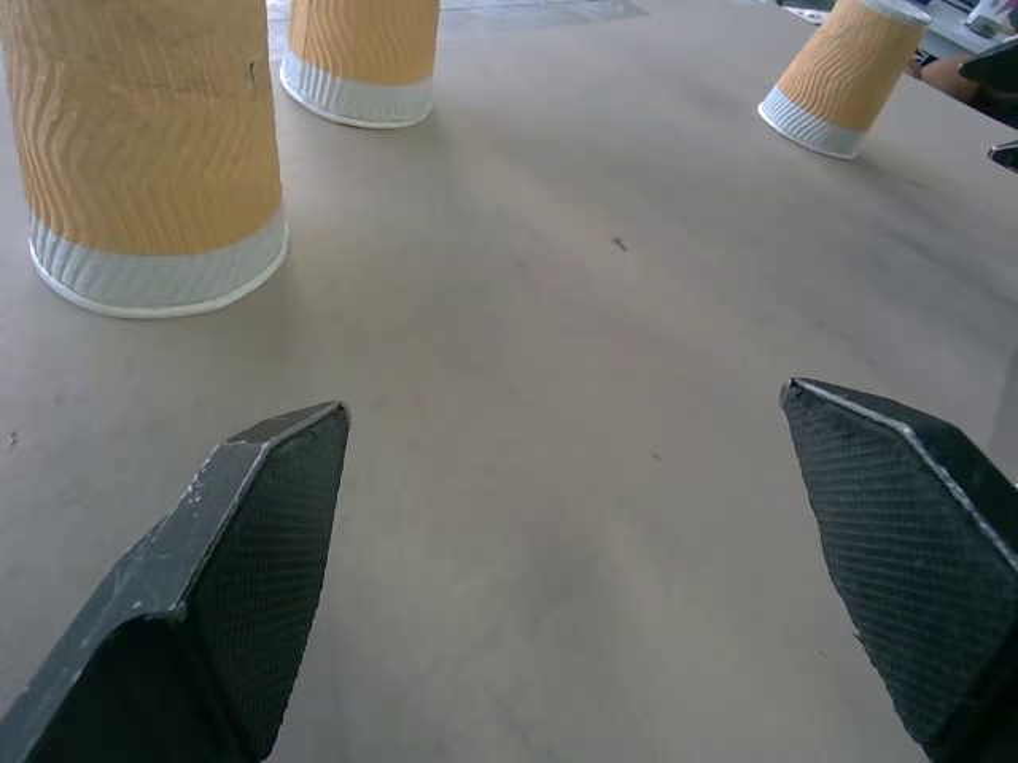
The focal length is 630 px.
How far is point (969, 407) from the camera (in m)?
0.239
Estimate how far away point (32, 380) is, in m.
0.137
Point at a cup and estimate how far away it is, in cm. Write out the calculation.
Position in the image: (829, 96)
Opposite edges: (806, 46), (890, 94)
Span in pixels = sqrt((890 - 806)^2 + (94 - 46)^2) = 97 px
Actual span ≈ 6.1 cm
Distance from the camera = focal length * actual span / span in pixels = 630 * 6.1 / 97 = 39.6 cm
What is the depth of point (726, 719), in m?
0.128
